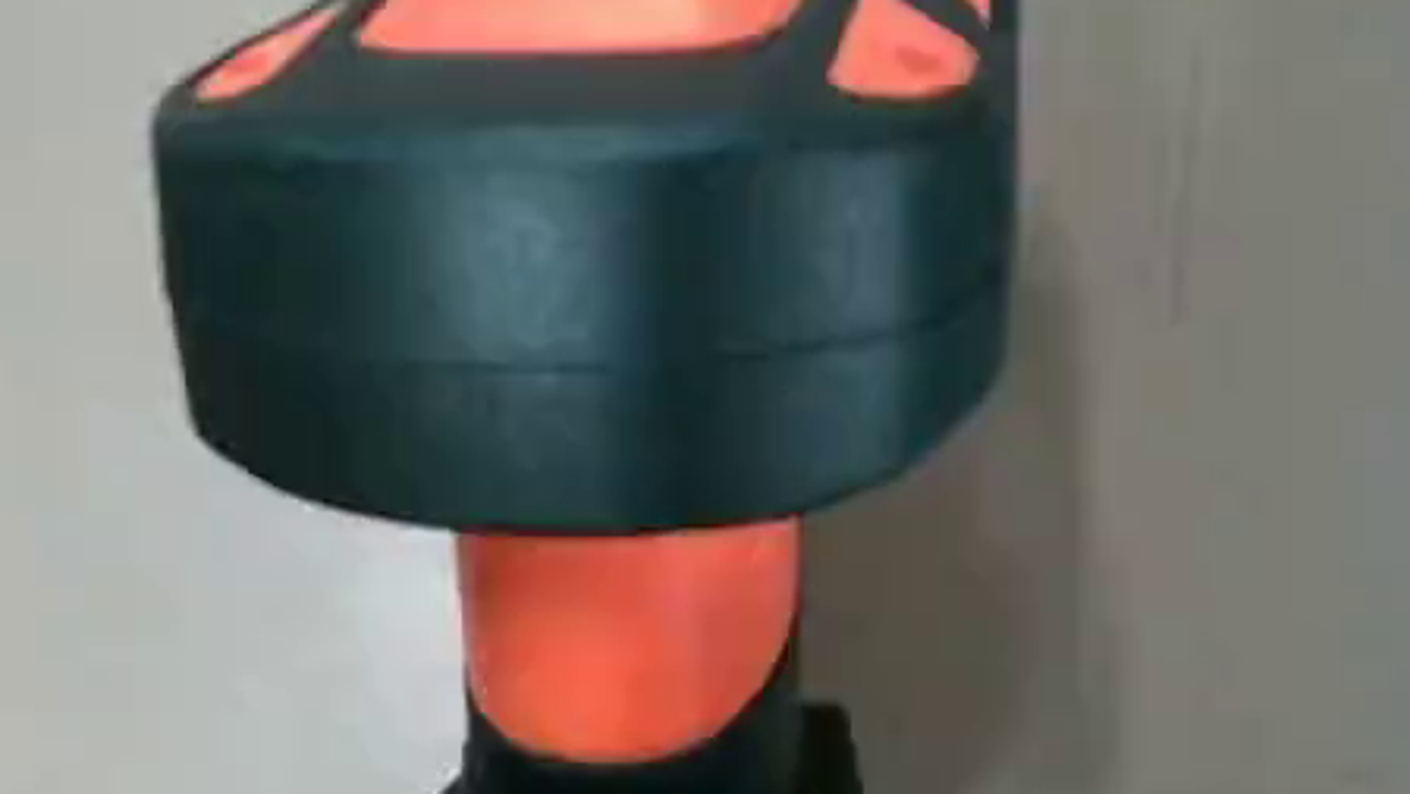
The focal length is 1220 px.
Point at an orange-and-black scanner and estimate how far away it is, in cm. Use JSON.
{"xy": [588, 236], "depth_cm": 7.4}
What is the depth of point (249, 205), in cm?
7.8
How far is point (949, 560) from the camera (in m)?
0.214
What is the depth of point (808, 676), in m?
0.220
